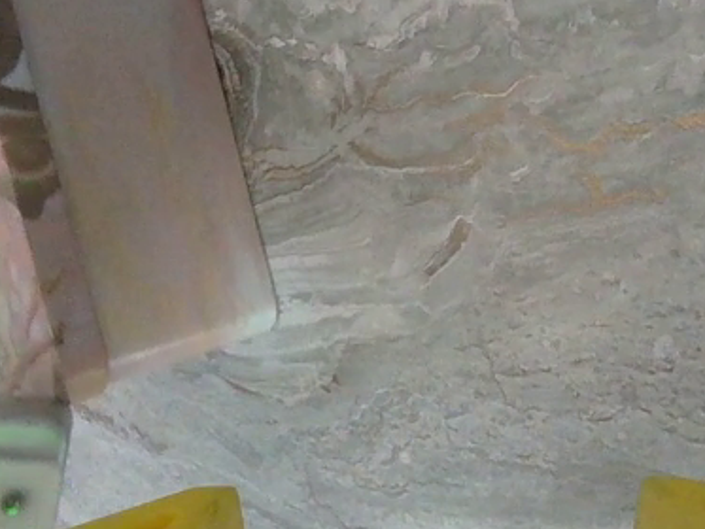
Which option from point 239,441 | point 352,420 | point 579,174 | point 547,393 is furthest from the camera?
point 239,441

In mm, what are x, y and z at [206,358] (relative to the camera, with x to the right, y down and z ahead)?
(-63, 41, 335)

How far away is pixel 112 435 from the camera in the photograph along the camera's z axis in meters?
0.42

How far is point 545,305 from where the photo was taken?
0.20 metres

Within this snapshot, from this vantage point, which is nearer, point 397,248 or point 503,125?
point 503,125

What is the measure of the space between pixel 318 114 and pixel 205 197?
0.05 m

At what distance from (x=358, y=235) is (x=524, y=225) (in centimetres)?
6.7

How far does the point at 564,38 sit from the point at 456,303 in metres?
0.08

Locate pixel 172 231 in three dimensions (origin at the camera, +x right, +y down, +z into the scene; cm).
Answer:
(-6.1, -1.2, 26.1)

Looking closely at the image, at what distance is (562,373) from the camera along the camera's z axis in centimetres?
20.1

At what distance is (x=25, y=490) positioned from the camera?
0.21 metres

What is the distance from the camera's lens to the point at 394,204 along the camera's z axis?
0.23m

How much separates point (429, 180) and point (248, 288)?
92 millimetres

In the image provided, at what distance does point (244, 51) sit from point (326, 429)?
0.14m

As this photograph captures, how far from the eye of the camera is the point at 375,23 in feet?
0.73

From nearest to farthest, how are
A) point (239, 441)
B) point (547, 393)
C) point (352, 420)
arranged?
point (547, 393), point (352, 420), point (239, 441)

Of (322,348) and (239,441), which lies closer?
(322,348)

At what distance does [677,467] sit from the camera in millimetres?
181

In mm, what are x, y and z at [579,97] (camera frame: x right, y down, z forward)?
(57, -42, 179)

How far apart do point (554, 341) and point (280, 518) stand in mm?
171

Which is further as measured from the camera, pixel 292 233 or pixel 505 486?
pixel 292 233

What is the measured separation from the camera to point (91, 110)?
247 millimetres

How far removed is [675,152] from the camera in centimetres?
16.5
